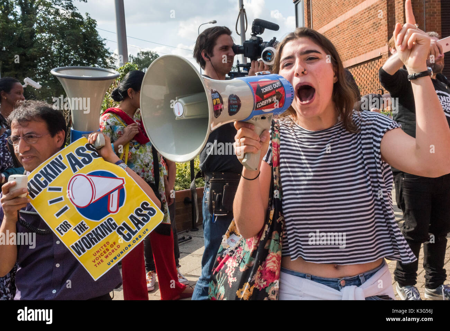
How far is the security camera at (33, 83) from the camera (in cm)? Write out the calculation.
Edge pixels: (23, 85), (41, 87)
Real span ≈ 15.7 cm
Span in the image = sqrt((41 - 23)^2 + (87 - 85)^2) = 18 px
Focal length ≈ 390 px
Distance = focal length * real span / span in the image = 390 * 15.7 / 18 = 340.2 cm
